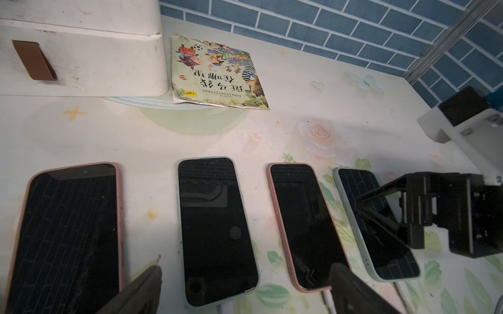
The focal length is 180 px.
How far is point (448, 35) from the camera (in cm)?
52.3
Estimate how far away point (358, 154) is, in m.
0.33
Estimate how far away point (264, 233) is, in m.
0.21
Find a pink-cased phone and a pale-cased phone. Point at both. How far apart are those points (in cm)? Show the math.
Pink-cased phone: pixel (304, 222), depth ≈ 21.6 cm
Pale-cased phone: pixel (215, 225), depth ≈ 19.0 cm
Gap across the image ≈ 10.6 cm
Depth gap = 21.6 - 19.0 = 2.6 cm
Total distance = sqrt(gap across the image^2 + depth gap^2) = sqrt(10.6^2 + 2.6^2) = 10.9 cm
